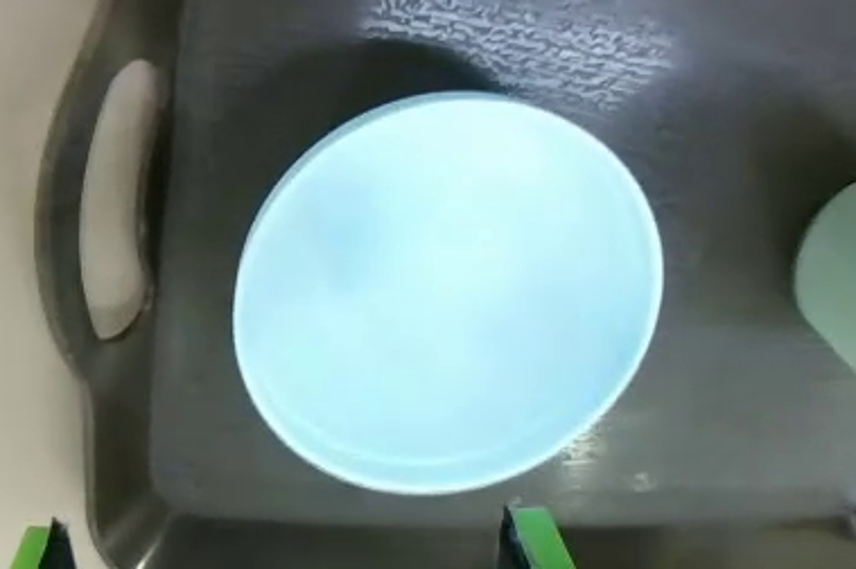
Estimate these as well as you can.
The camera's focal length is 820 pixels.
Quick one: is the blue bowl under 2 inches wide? Nope
